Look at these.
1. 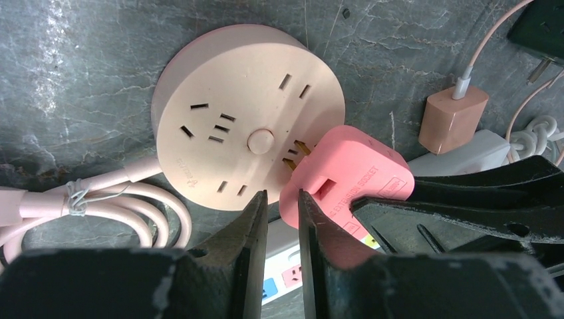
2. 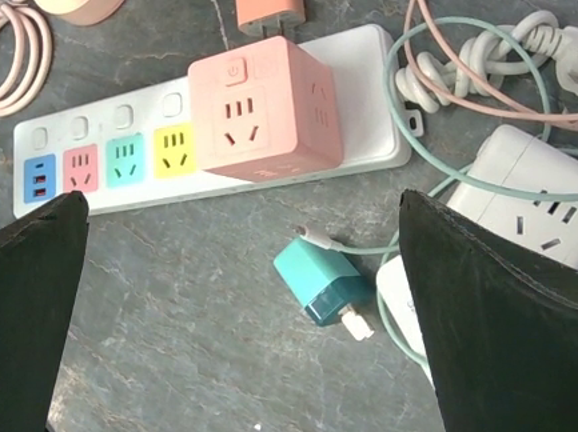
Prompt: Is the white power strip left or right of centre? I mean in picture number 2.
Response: left

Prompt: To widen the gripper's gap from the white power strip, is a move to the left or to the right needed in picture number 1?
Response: left

